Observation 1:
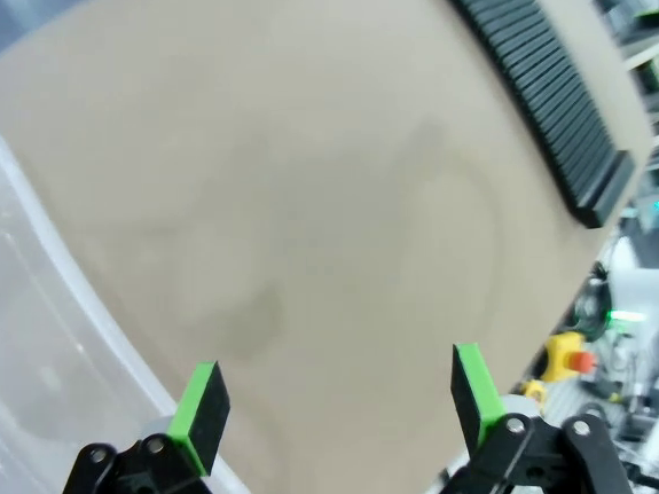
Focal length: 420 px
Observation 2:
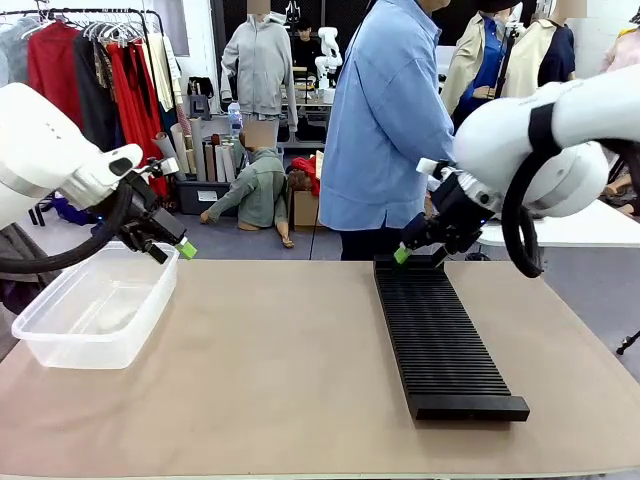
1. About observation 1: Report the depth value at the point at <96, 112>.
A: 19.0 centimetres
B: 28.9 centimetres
B
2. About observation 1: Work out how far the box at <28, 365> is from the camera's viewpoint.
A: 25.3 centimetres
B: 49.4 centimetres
A
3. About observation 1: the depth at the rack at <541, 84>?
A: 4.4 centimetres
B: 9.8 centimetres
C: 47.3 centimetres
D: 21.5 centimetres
C
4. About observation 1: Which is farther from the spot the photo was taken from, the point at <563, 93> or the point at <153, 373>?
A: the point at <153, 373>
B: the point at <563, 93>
B
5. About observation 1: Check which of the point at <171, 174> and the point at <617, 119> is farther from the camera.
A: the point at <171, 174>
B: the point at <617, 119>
B
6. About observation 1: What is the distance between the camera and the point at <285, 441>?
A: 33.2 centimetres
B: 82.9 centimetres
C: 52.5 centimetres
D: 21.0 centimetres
A
